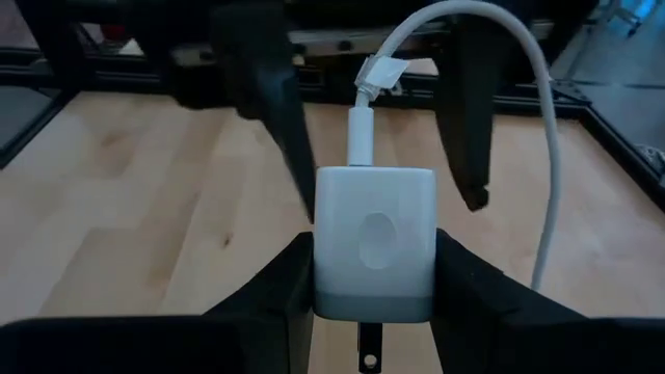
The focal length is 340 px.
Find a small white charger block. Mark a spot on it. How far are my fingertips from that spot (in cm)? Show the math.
Where the fingertips would meet: at (368, 245), depth ≈ 10.9 cm
Small white charger block: at (375, 219), depth ≈ 8.9 cm
Ahead = object depth - fingertip depth = 8.9 - 10.9 = -2.0 cm
Right of the fingertips ≈ 0.0 cm
Down from the fingertips ≈ -1.0 cm
Straight-line distance = √(ahead² + right² + down²) = √((-2.0)² + 0.0² + (-1.0)²) = 2.2 cm
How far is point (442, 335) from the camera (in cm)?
8.4
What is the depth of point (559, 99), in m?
0.507
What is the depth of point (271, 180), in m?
0.361
